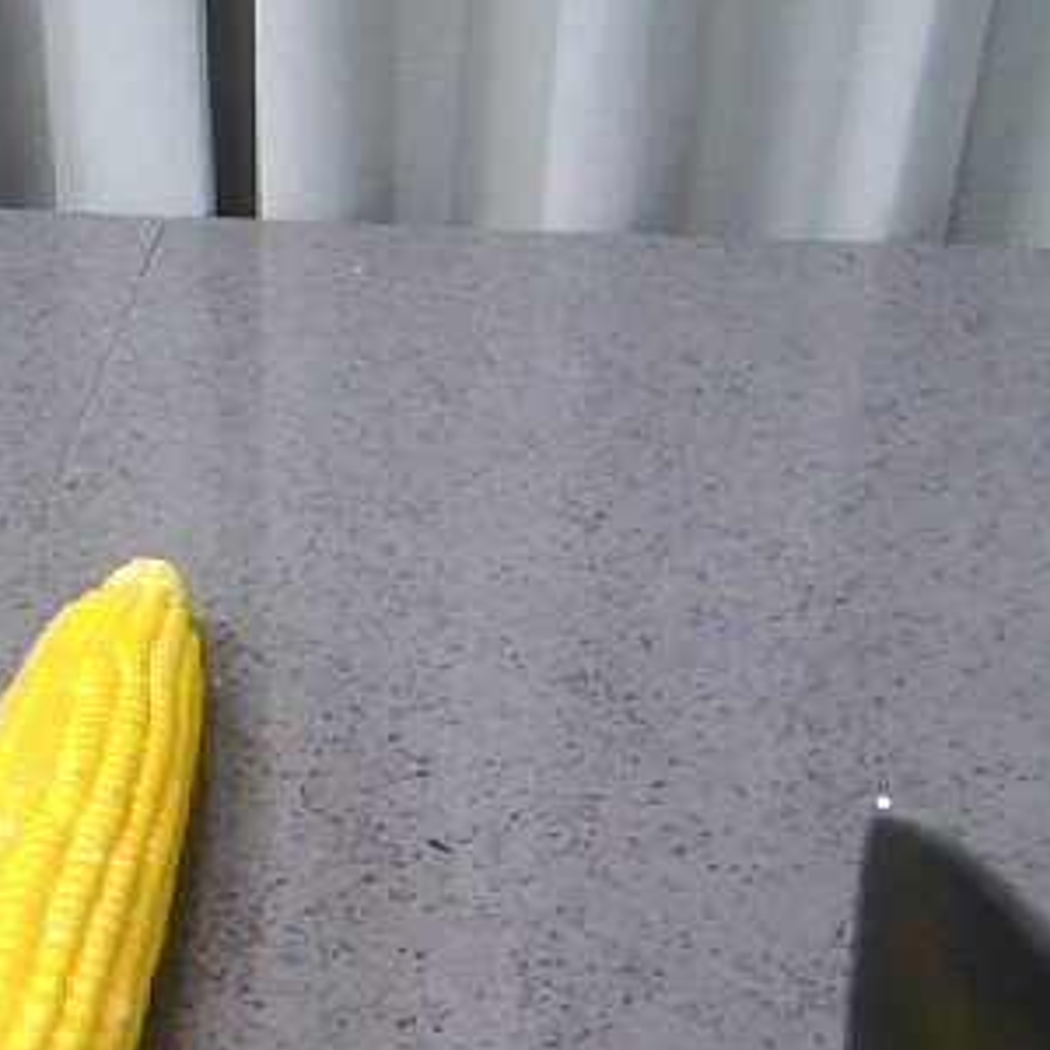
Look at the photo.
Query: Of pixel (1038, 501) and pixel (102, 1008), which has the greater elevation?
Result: pixel (102, 1008)
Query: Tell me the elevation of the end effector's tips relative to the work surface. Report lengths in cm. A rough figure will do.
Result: 18 centimetres
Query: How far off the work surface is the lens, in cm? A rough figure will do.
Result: 28 centimetres
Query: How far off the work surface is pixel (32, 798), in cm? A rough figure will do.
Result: 5 centimetres
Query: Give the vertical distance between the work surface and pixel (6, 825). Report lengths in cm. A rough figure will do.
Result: 5 centimetres
